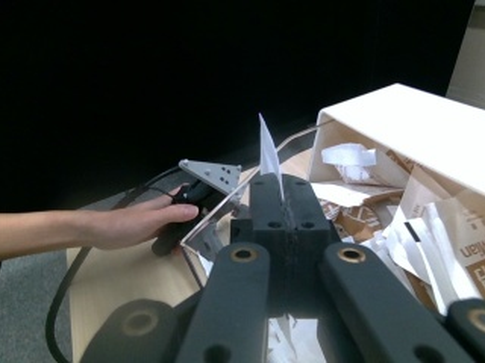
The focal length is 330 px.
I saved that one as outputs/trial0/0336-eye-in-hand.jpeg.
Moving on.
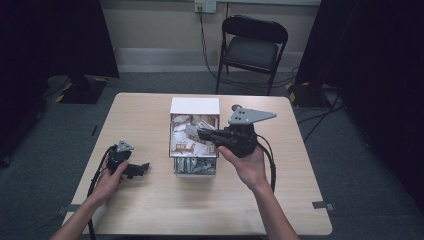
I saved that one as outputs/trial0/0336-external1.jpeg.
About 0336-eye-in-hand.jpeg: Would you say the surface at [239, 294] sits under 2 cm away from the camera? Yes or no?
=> no
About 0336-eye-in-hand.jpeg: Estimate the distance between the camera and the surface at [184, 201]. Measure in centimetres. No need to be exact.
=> 39 cm
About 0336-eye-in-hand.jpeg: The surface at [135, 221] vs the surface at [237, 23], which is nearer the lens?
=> the surface at [135, 221]
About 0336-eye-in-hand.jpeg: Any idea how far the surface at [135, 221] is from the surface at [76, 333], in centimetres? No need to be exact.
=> 15 cm
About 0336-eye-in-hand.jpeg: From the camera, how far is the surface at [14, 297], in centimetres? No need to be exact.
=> 133 cm
